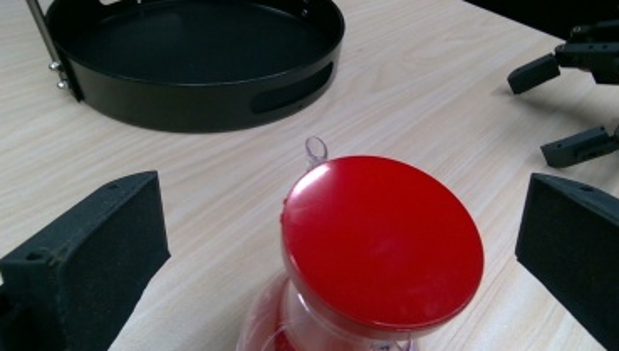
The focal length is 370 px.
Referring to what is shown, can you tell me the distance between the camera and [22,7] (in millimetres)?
374

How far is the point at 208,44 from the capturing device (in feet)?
1.160

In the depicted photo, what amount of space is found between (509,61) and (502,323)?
0.315m

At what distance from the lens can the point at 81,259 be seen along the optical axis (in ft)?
0.199

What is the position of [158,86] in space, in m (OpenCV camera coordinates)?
(-0.097, -0.057, 0.232)

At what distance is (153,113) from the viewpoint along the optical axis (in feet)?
0.821

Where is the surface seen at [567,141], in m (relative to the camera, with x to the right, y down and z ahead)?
(0.186, -0.024, 0.260)

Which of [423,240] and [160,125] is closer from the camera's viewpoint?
[423,240]

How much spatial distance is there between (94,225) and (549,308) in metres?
0.225

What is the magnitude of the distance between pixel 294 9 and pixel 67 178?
11.65 inches

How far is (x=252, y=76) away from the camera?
320 millimetres

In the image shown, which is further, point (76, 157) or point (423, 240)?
point (76, 157)

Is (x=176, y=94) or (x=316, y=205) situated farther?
(x=176, y=94)

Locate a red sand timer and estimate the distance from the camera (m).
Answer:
(371, 267), 0.074 m

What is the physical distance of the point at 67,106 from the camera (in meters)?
0.272

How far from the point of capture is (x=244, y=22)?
0.394 metres

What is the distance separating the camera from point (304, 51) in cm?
36.3

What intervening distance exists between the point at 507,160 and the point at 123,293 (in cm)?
28.4
